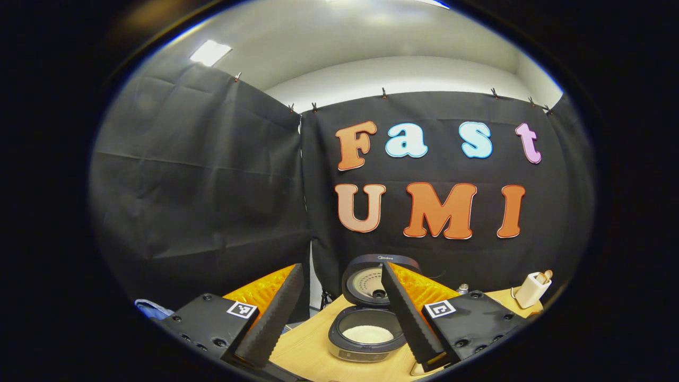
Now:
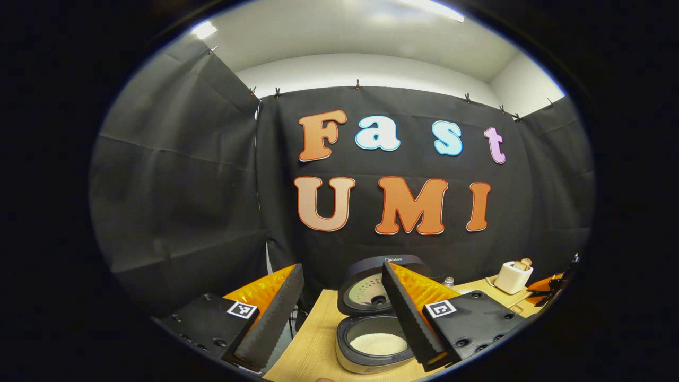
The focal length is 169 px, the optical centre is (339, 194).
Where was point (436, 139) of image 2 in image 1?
[463, 142]
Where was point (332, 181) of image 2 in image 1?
[366, 188]
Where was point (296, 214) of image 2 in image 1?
[337, 217]
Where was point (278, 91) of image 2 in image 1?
[314, 106]
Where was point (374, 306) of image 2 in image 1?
[375, 299]
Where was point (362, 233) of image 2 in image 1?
[392, 235]
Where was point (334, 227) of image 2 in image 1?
[368, 229]
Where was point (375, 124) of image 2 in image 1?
[403, 132]
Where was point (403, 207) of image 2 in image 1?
[430, 212]
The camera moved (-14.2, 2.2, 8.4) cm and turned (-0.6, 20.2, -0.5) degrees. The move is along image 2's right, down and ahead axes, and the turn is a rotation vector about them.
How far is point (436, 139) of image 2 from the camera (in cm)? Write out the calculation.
In image 1: (463, 142)
Lens distortion: too large to triangulate
Depth ~ 76.1 cm
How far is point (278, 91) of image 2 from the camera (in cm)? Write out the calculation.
In image 1: (314, 106)
Lens distortion: too large to triangulate
Depth ~ 94.2 cm
